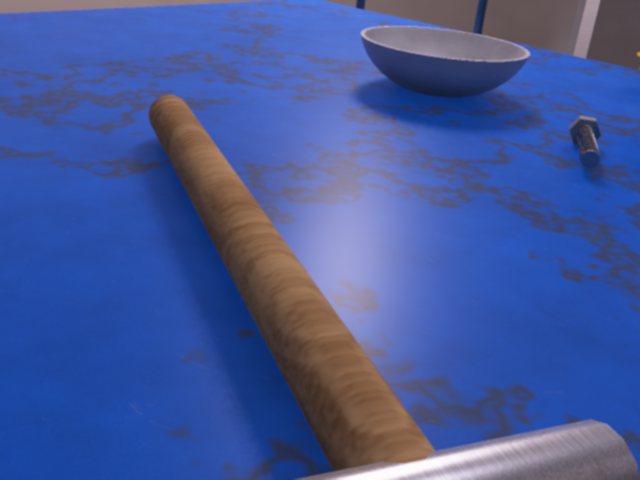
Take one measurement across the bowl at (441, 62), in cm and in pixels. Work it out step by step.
Physical size ≈ 12.1 cm
Endpoints: (367, 54), (518, 71)
Size in pixels = √((518 − 367)² + (71 − 54)²) = 152 px
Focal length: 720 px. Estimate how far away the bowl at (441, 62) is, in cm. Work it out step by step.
Distance = focal length × physical size ÷ size in pixels = 720 × 12.1 ÷ 152 = 57.3 cm
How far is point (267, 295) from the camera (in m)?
0.240
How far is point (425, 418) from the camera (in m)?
0.224
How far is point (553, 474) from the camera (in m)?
0.171
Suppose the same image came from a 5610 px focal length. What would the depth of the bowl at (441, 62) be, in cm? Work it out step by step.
Distance = focal length × physical size ÷ size in pixels = 5610 × 12.1 ÷ 152 = 446.6 cm
